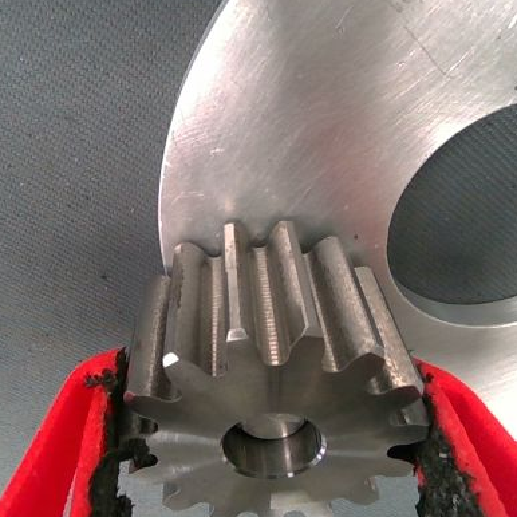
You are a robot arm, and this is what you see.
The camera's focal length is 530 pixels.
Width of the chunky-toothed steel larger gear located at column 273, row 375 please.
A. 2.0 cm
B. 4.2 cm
B.
